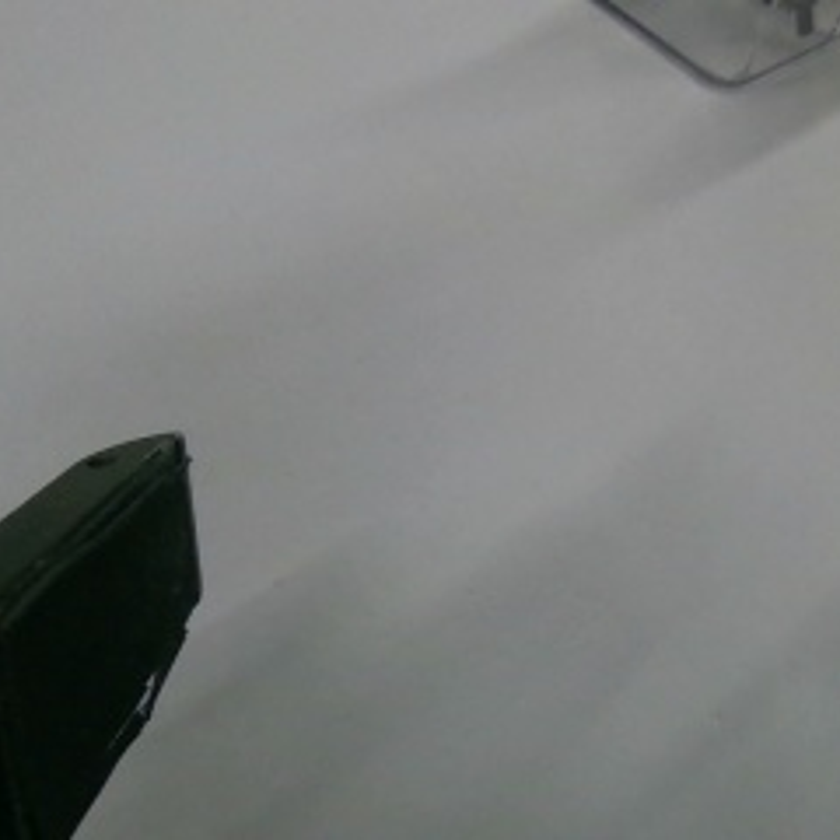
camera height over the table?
roughly 120 mm
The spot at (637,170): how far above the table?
roughly 0 mm
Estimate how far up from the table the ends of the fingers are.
roughly 21 mm
